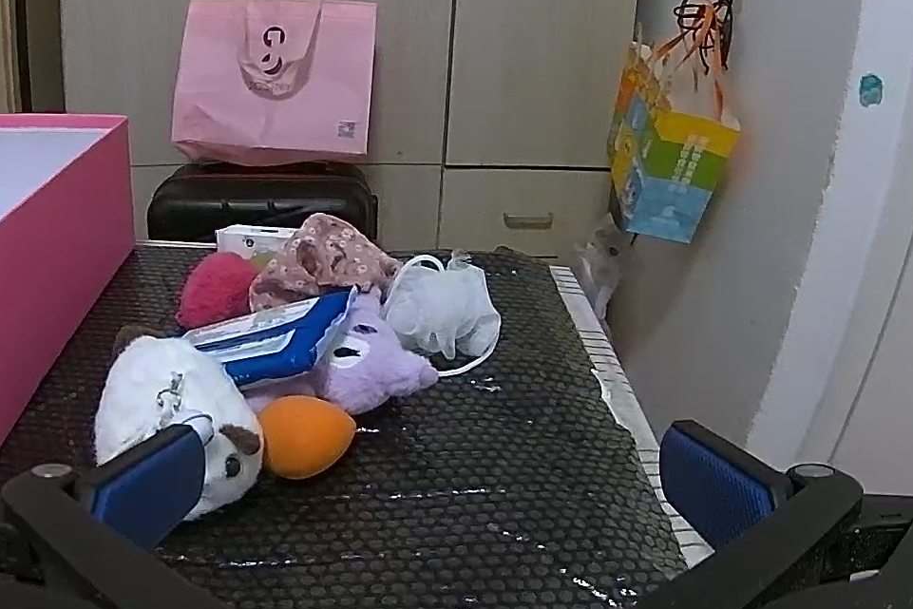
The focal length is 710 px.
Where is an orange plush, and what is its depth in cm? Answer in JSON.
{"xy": [310, 432], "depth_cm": 32.7}
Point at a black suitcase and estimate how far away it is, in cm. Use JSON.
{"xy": [204, 197], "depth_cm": 106.7}
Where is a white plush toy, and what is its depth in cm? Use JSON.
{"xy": [162, 381], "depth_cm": 29.1}
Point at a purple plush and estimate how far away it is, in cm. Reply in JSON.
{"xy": [369, 368], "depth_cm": 36.4}
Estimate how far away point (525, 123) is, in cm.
130.8
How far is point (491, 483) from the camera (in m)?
0.341
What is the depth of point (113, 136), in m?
0.483
